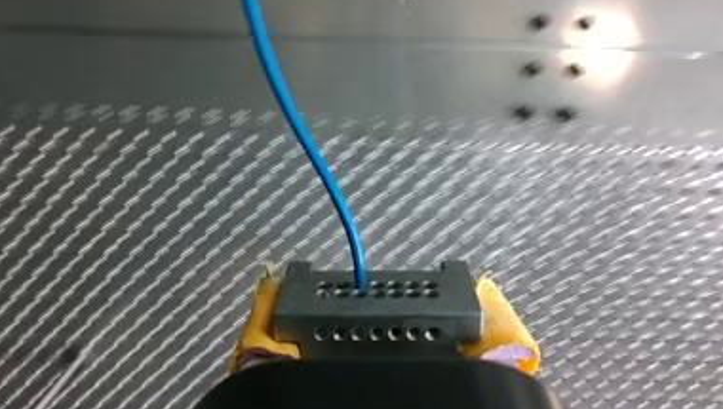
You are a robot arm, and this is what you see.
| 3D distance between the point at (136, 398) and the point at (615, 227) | 427 mm. |
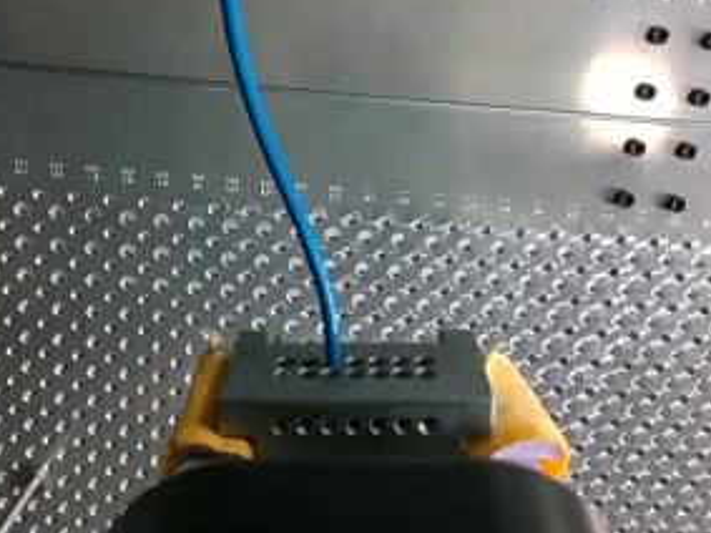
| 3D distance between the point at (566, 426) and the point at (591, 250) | 118 mm. |
